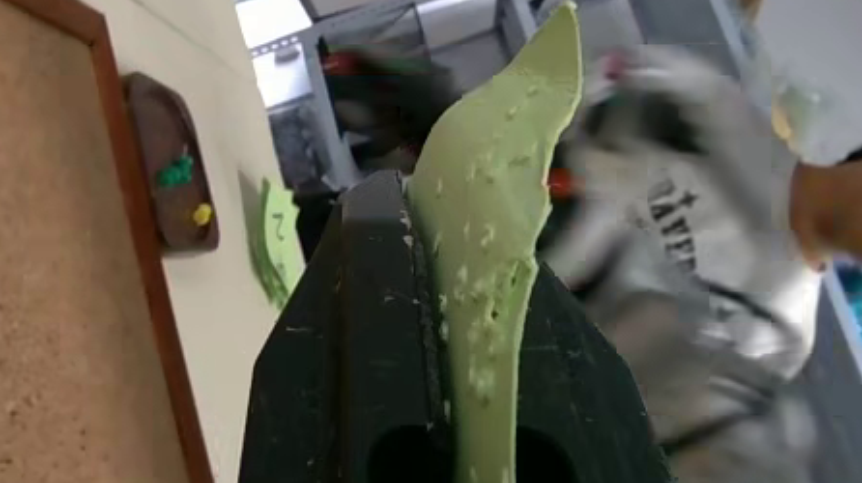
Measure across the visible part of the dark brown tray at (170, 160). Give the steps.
Real size ~ 8.7 cm
Edges: (149, 77), (194, 249)
Apparent size = sqrt((194 - 149)**2 + (249 - 77)**2) = 178 px
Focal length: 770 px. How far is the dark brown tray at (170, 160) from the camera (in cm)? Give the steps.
Depth = focal length * real size / apparent size = 770 * 8.7 / 178 = 37.6 cm
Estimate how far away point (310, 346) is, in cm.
6.6
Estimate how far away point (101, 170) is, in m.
0.289
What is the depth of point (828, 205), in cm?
88.0
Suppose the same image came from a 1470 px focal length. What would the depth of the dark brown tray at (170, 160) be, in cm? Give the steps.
Depth = focal length * real size / apparent size = 1470 * 8.7 / 178 = 71.8 cm
